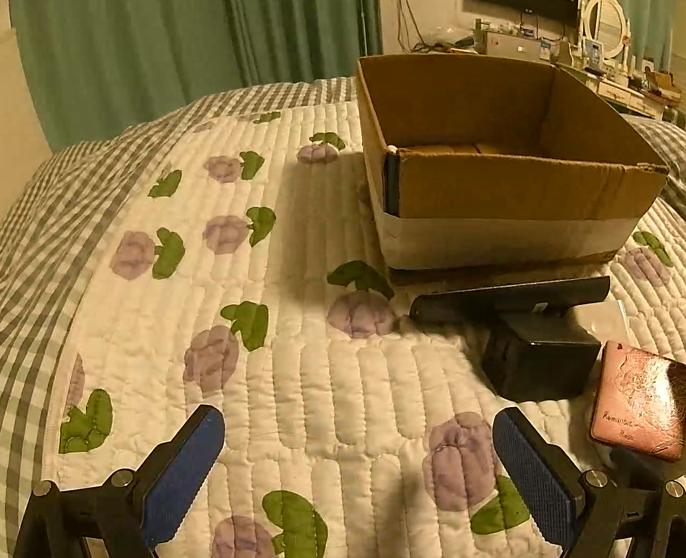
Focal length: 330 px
From the camera, how far is the surface at (362, 265)?
A) 23.2 centimetres
B) 43.6 centimetres
C) 153.8 centimetres
D) 81.9 centimetres
A)
Looking at this photo, what's the depth of the surface at (301, 386)?
A) 15.9 centimetres
B) 54.8 centimetres
C) 29.5 centimetres
A)
For the surface at (209, 120) and the surface at (510, 283), how much farther from the camera is the first?
A) 32.8 centimetres
B) 63.4 centimetres
C) 8.8 centimetres
D) 17.0 centimetres
D)
distance from camera to the surface at (177, 77)?
A) 113.1 centimetres
B) 53.3 centimetres
A)
Between the surface at (535, 409) and the surface at (637, 303), which is nearer the lens?
A) the surface at (535, 409)
B) the surface at (637, 303)
A)
